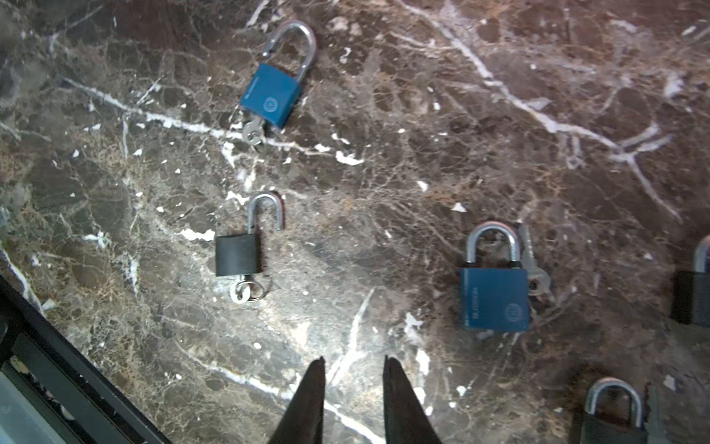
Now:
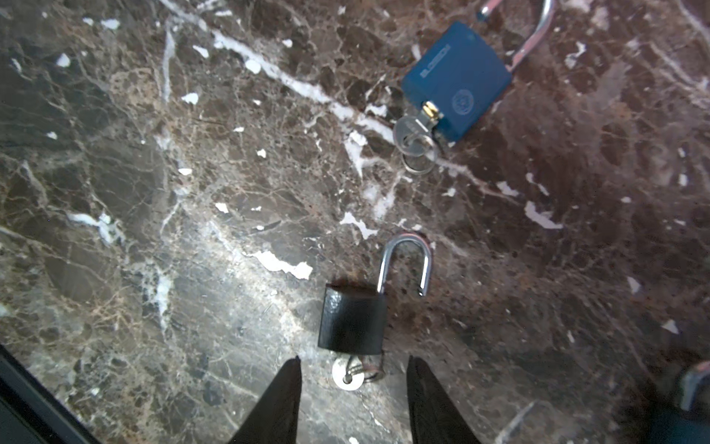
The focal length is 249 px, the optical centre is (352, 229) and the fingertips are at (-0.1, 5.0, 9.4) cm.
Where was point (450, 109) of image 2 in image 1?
[264, 111]
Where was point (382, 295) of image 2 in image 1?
[251, 235]
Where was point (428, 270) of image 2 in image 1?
[280, 213]
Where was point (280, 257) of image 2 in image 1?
[195, 230]
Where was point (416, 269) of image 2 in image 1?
[276, 215]
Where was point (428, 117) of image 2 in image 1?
[258, 120]
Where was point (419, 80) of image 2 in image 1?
[245, 101]
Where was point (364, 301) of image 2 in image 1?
[237, 239]
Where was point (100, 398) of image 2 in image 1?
[105, 348]
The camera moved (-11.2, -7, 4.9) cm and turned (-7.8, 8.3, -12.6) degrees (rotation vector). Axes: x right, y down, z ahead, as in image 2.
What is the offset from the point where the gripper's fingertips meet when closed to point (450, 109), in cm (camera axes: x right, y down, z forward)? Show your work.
Match in image 1: (264, 111)
Lens distortion: small
With the camera's turn undone = (264, 111) rotated by (7.8, -8.3, 12.6) degrees = (248, 34)
Parallax in x = 248 − 450 = -202 px
Pixels from centre = 248 − 352 = -104 px
Depth = (focal length × move right − pixels from centre × move ahead) ÷ parallax = (249 × (-11.2) − (-104) × 4.9) ÷ (-202) = (-2788.8 − (-509.6)) ÷ (-202) = -2279.2 ÷ (-202) = 11.3 cm
Right of the camera ≈ 4.5 cm
Down from the camera ≈ -5.1 cm
Offset = (right, down, depth) − fingertips = (4.5, -5.1, 11.3) − (-0.1, 5.0, 9.4) = (4.6, -10.1, 1.9) cm
Between the fingers? no
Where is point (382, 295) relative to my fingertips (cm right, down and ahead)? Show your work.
Match in image 1: (251, 235)
Lens distortion: small
With the camera's turn undone = (251, 235) rotated by (7.8, -8.3, 12.6) degrees = (210, 172)
Parallax in x = 210 − 382 = -172 px
Pixels from centre = 210 − 352 = -142 px
Depth = (focal length × move right − pixels from centre × move ahead) ÷ parallax = (249 × (-11.2) − (-142) × 4.9) ÷ (-172) = (-2788.8 − (-695.8)) ÷ (-172) = -2093 ÷ (-172) = 12.2 cm
Right of the camera ≈ 1.5 cm
Down from the camera ≈ 3.0 cm
Offset = (right, down, depth) − fingertips = (1.5, 3.0, 12.2) − (-0.1, 5.0, 9.4) = (1.6, -2.0, 2.8) cm
Between the fingers? no
